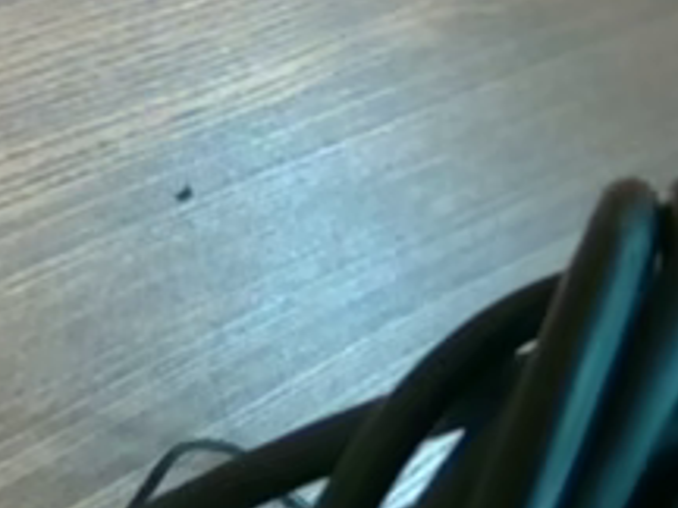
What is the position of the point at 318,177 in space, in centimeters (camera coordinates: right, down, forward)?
(-0.7, -2.5, 34.3)

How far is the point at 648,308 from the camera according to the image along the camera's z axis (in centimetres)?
7.7

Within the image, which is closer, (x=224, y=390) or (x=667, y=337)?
(x=667, y=337)

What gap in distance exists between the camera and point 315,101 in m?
0.347

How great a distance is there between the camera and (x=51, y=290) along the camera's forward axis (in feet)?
0.924

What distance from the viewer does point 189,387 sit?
0.992 ft

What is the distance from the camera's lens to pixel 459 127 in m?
0.385

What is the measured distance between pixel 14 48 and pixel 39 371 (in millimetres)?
90

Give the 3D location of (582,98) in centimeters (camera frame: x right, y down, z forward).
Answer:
(9.9, -6.3, 42.9)

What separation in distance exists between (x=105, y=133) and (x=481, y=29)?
0.542 feet

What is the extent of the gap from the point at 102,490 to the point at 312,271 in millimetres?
101

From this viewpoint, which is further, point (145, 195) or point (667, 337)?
point (145, 195)

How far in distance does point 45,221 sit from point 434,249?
0.144 m

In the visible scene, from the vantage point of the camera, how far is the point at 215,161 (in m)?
0.320

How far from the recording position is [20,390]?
0.891ft

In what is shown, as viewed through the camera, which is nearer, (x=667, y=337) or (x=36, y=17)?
(x=667, y=337)

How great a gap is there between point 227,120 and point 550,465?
0.867 feet

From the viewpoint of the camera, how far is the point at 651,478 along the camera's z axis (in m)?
0.082

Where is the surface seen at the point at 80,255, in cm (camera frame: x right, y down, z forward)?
(-7.4, 0.1, 28.8)

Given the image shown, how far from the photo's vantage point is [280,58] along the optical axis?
0.341m

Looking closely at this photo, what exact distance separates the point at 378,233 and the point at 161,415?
4.09 inches
